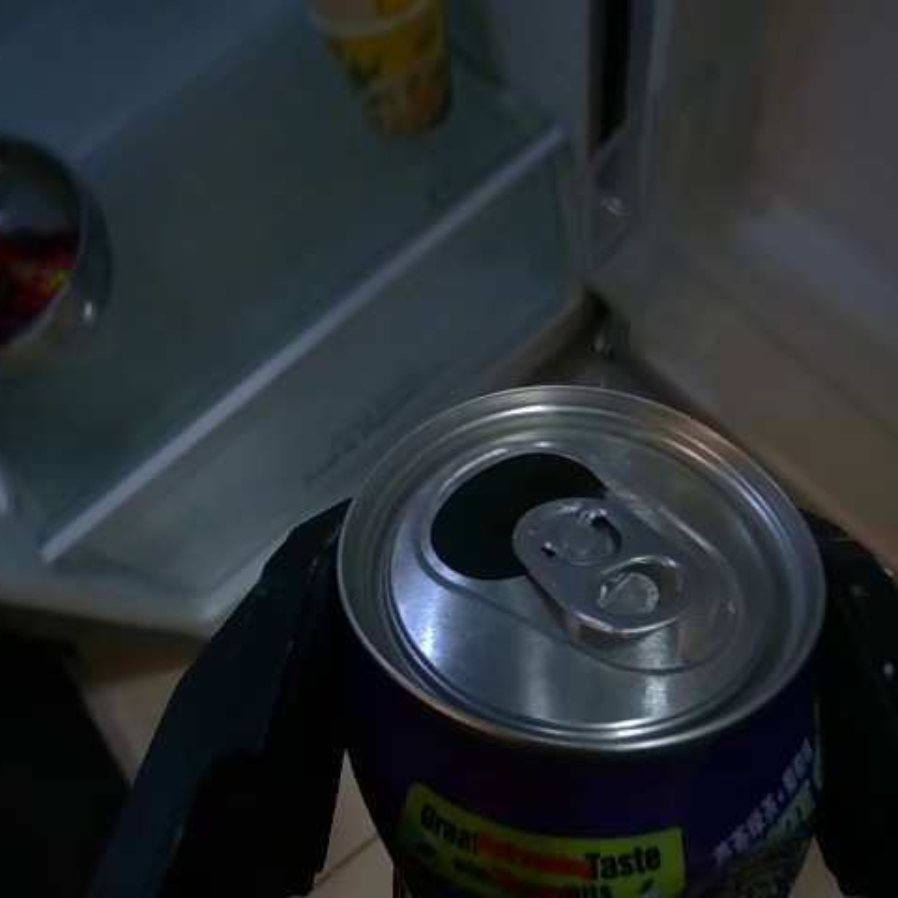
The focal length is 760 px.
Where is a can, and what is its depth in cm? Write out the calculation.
Pixel: (582, 584)
Edge pixels: (356, 642), (814, 642)
Size in pixels = 814 - 356 = 458 px
Physical size ≈ 4.4 cm
Depth = focal length · physical size / size in pixels = 760 · 4.4 / 458 = 7.3 cm
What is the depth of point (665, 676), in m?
0.070
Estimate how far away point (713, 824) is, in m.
0.066
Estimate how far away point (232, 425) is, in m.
0.483
